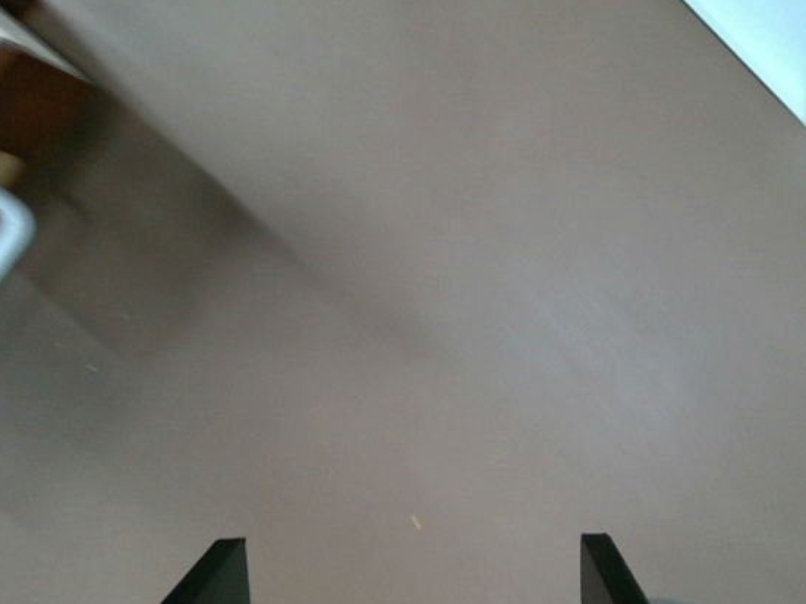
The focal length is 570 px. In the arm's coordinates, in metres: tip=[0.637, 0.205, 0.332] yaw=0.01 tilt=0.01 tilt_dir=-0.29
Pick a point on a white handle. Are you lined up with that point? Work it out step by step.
White handle: pixel (6, 241)
Going straight down, the gripper lands at: (431, 362)
Offset right in the image: about -0.248 m
Offset up in the image: about 0.101 m
Image right, in the arm's axes = (cos(yaw), sin(yaw)) = (cos(0.01), sin(0.01)) = (1.000, 0.010)
Image up, in the arm's axes = (-sin(yaw), cos(yaw)) = (-0.010, 1.000)
Move = offset right * image right + offset up * image up = -0.248 * (1.000, 0.010) + 0.101 * (-0.010, 1.000) = (-0.249, 0.099) m
New position = tip + move = (0.637, 0.205) + (-0.249, 0.099) = (0.388, 0.304) m
Distance to move = sqrt((-0.249)^2 + 0.099^2) = 0.268 m
Lined up (within 0.02 m)? 0.268 >= 0.02, so no
